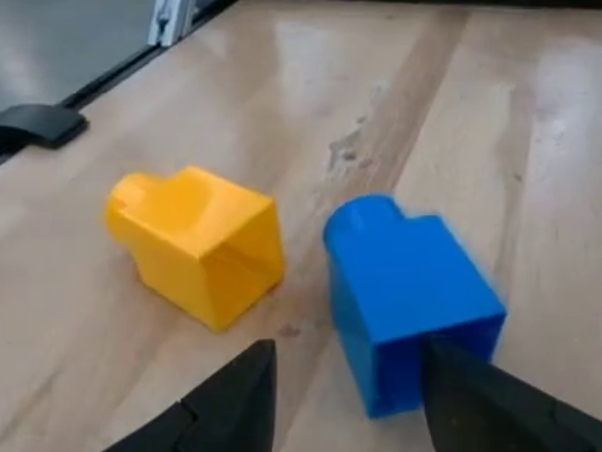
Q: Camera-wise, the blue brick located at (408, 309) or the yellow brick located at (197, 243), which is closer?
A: blue brick
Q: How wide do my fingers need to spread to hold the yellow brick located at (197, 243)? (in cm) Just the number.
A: 4.3
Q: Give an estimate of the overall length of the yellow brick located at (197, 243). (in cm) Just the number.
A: 6.2
